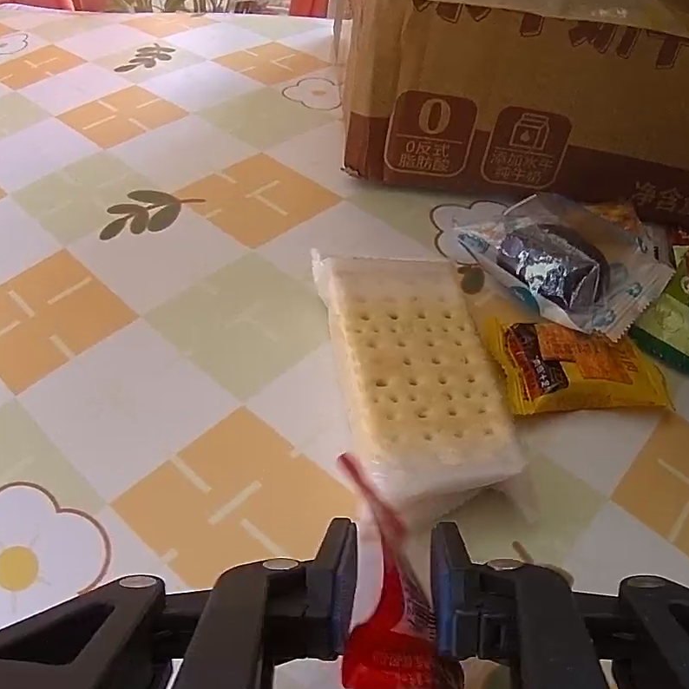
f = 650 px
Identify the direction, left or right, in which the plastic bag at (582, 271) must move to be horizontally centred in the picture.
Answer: Left.
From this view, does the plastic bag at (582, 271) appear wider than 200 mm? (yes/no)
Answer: No.
